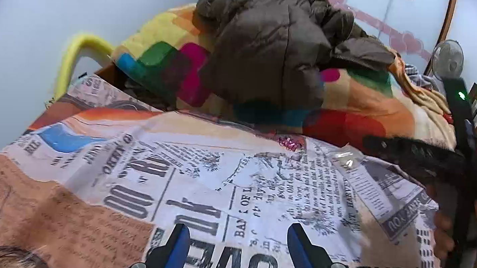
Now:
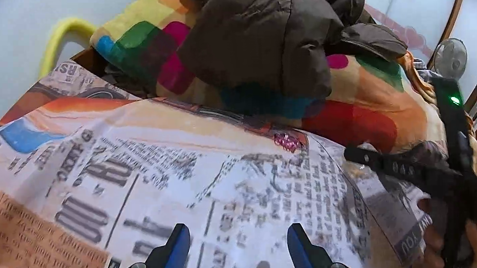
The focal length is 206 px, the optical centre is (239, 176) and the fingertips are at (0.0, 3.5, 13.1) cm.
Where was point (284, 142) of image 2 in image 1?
[287, 143]
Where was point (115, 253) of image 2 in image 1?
[160, 224]
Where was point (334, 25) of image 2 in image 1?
[323, 48]
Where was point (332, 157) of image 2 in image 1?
[325, 154]
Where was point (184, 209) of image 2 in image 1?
[213, 192]
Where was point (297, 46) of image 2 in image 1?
[294, 69]
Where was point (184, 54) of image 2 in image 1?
[205, 77]
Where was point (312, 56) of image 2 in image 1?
[306, 75]
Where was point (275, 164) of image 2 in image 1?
[280, 160]
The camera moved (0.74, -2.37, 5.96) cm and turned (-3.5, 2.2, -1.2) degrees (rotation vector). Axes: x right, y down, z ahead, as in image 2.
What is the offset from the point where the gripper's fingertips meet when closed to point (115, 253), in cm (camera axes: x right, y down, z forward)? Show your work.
In image 1: (160, 224)
Lens distortion: too large to triangulate
Depth: about 12.6 cm
Right of the camera: about -9.3 cm
Down from the camera: about 5.8 cm
Offset = (right, down, depth) - fingertips = (-9.3, 5.8, 12.6) - (0.0, 3.5, 13.1) = (-9.3, 2.3, -0.5) cm
Between the fingers? no
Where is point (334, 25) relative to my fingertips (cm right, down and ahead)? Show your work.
In image 1: (323, 48)
Lens distortion: too large to triangulate
Depth: about 16.5 cm
Right of the camera: about 10.5 cm
Down from the camera: about -16.8 cm
Offset = (right, down, depth) - fingertips = (10.5, -16.8, 16.5) - (0.0, 3.5, 13.1) = (10.5, -20.3, 3.4) cm
Between the fingers? no
